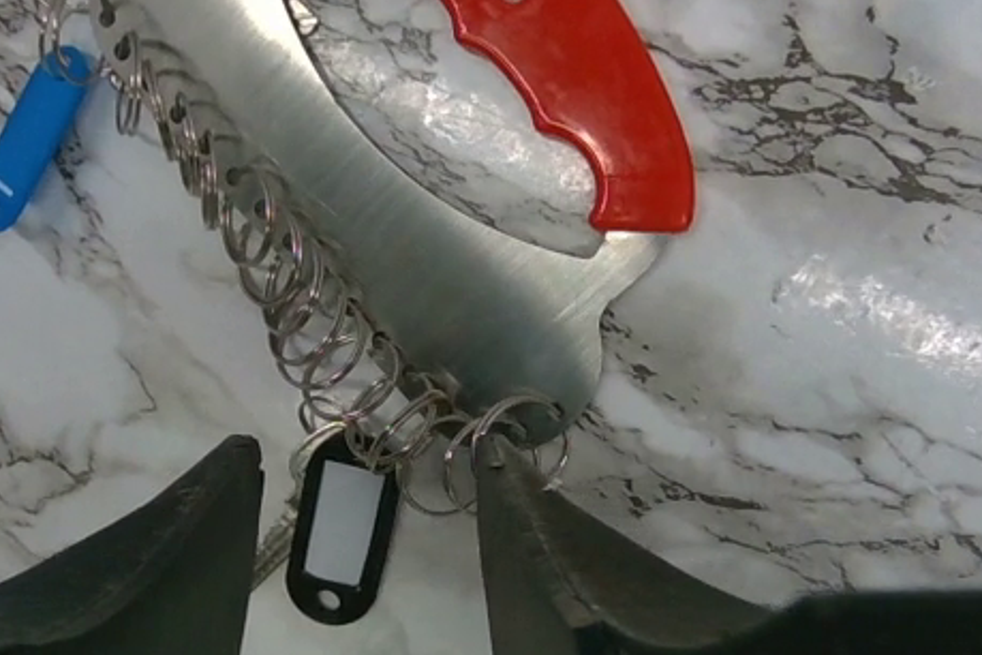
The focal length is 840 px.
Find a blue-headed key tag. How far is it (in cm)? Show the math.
Position in the image: (39, 123)
Opposite edges: (5, 127), (57, 153)
Apparent size = √((57 - 5)² + (153 - 127)²) = 58 px
Actual size ≈ 1.4 cm
Depth = focal length × actual size / apparent size = 840 × 1.4 / 58 = 20.3 cm
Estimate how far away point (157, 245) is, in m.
0.203
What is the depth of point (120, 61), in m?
0.199
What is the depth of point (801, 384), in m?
0.169
